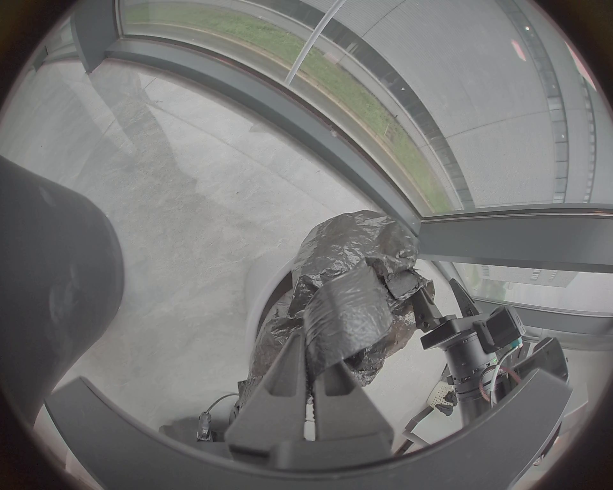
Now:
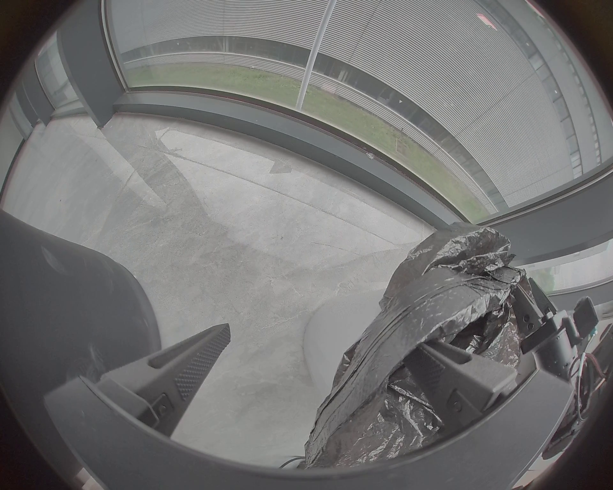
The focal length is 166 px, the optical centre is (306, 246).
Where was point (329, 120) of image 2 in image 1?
[303, 94]
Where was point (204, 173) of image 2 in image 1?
[179, 126]
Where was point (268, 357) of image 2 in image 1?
[213, 293]
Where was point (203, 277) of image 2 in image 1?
[166, 218]
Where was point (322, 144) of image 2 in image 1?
[290, 115]
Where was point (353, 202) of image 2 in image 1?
[309, 172]
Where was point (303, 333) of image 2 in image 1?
[245, 276]
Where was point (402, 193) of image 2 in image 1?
[356, 173]
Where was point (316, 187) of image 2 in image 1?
[277, 153]
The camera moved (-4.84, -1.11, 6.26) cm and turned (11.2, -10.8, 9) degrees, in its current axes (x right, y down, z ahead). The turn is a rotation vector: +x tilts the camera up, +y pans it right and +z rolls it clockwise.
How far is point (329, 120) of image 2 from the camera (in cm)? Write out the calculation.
Same point in image 1: (303, 94)
Lens distortion: too large to triangulate
Depth ≈ 34.2 cm
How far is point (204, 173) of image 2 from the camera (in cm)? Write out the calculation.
Same point in image 1: (179, 126)
Lens distortion: too large to triangulate
Depth ≈ 30.8 cm
